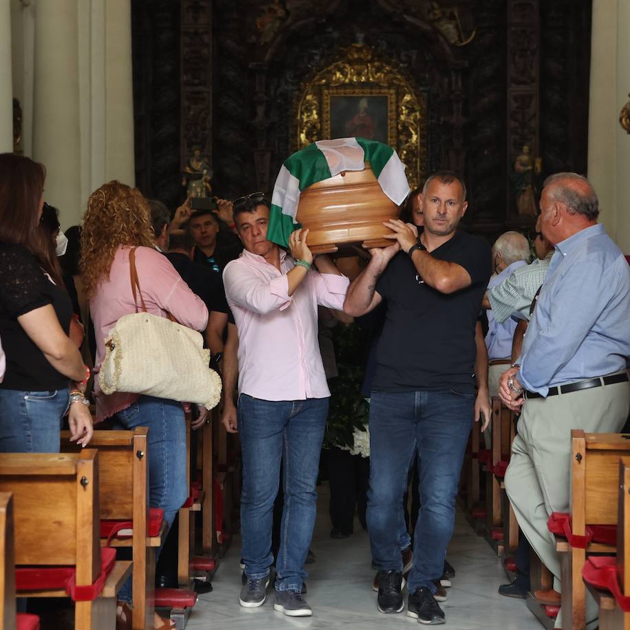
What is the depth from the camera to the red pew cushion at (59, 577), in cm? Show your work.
Edge pixels: (15, 587), (114, 563)
Physical size across the view ≈ 29.2 cm
Apparent size = sqrt((114 - 15)^2 + (587 - 563)^2) = 102 px
Focal length ≈ 1100 px
Depth = focal length * physical size / apparent size = 1100 * 29.2 / 102 = 314.9 cm
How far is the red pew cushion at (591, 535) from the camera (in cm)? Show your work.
Edge pixels: (547, 524), (616, 541)
Physical size across the view ≈ 24.6 cm
Apparent size = sqrt((616 - 547)^2 + (541 - 524)^2) = 71 px
Depth = focal length * physical size / apparent size = 1100 * 24.6 / 71 = 381.1 cm
